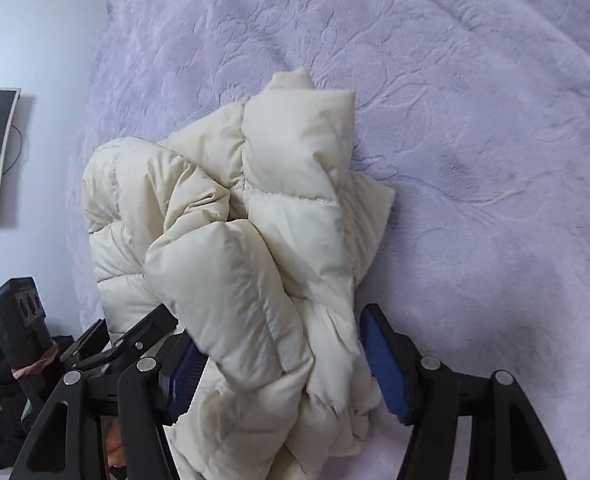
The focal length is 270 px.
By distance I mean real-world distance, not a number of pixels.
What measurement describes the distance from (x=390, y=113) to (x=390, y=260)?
0.334ft

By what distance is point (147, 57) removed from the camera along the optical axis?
0.393m

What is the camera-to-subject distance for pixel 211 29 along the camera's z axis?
0.279 meters

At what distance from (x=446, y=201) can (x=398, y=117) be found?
65 mm

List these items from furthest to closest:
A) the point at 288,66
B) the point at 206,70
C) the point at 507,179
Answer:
the point at 206,70 > the point at 288,66 > the point at 507,179

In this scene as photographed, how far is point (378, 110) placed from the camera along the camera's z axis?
0.173 m

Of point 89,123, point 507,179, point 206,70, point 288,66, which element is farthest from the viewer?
point 89,123

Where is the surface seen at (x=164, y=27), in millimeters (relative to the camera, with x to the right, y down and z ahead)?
(-248, -411, 368)

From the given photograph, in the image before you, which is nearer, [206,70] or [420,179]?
[420,179]

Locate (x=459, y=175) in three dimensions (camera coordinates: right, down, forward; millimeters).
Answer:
(107, -42, 152)

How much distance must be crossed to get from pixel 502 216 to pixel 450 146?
0.056 meters

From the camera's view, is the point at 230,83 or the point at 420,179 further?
the point at 230,83

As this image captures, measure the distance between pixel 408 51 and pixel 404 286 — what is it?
17.2 cm

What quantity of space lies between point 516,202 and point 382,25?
0.535 ft

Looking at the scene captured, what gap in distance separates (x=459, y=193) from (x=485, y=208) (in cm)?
2.0

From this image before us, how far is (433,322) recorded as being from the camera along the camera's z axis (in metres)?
0.160

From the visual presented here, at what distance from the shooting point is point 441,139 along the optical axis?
15.4cm

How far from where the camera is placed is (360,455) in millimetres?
171

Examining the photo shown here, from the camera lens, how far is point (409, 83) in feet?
0.524

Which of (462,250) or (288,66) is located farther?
(288,66)

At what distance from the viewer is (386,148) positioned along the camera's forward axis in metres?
0.171

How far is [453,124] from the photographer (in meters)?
0.150

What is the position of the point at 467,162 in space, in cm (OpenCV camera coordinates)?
(11.2, -5.0, 14.8)
